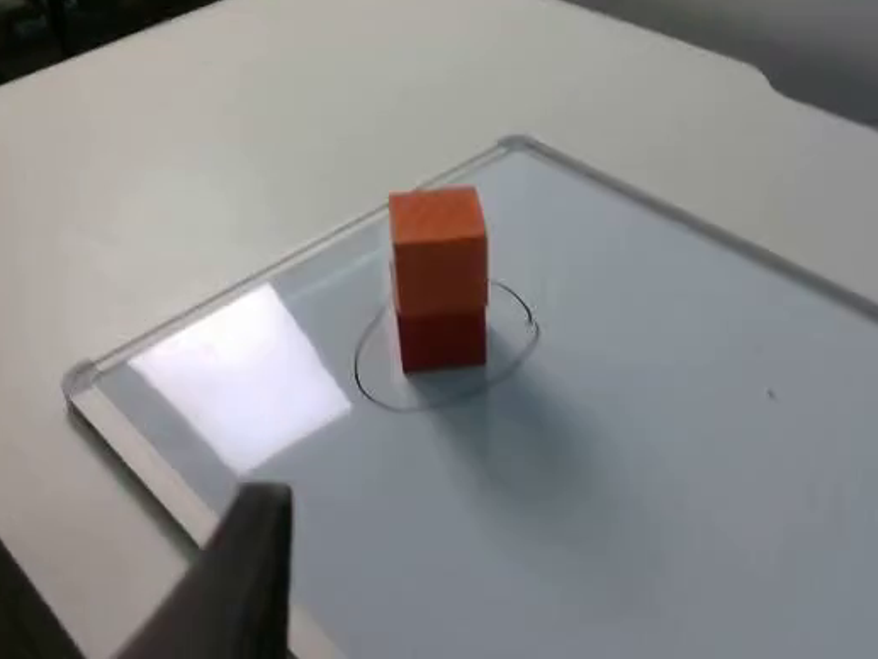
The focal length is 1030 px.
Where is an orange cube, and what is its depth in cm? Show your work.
Position in the image: (439, 225)
Endpoints: (436, 190), (442, 314)
Size in pixels = √((442 - 436)² + (314 - 190)²) = 124 px
Real size ≈ 6.8 cm
Depth = focal length × real size / size in pixels = 1030 × 6.8 / 124 = 56.5 cm
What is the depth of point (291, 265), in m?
0.700
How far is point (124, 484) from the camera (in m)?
0.559
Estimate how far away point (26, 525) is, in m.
0.543
